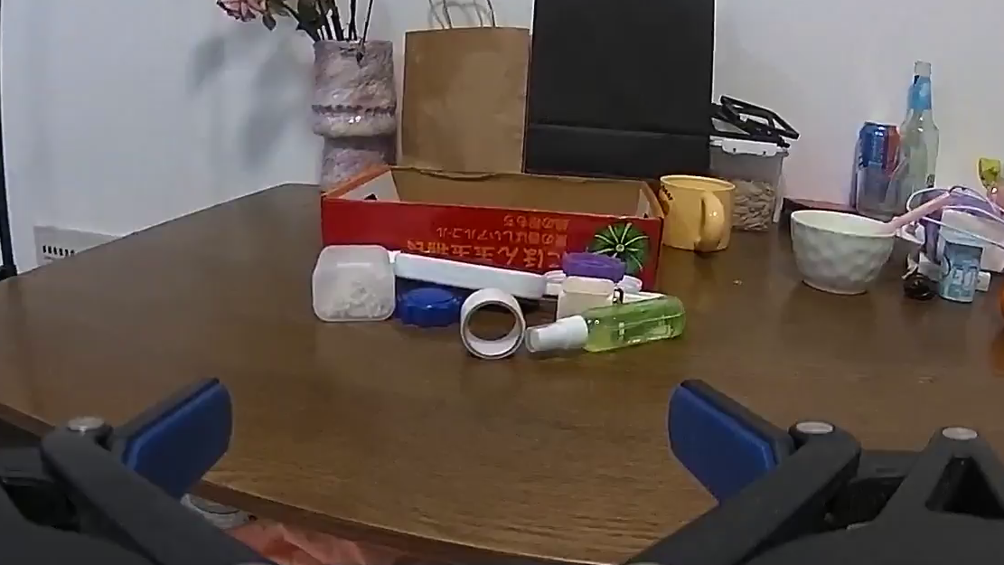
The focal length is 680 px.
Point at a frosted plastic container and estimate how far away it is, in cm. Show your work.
Location: (354, 284)
Edge pixels: (312, 283), (395, 283)
Apparent span = 395 - 312 = 83 px
True span ≈ 6.7 cm
Distance from the camera = focal length * true span / apparent span = 680 * 6.7 / 83 = 54.9 cm
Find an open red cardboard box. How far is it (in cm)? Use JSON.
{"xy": [492, 239], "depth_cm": 62.8}
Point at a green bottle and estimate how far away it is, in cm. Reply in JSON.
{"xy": [610, 326], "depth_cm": 47.5}
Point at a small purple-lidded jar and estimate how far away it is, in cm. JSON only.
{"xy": [589, 284], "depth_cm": 53.3}
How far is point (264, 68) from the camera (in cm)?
115.8
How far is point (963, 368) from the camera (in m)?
0.420
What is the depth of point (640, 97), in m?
0.875
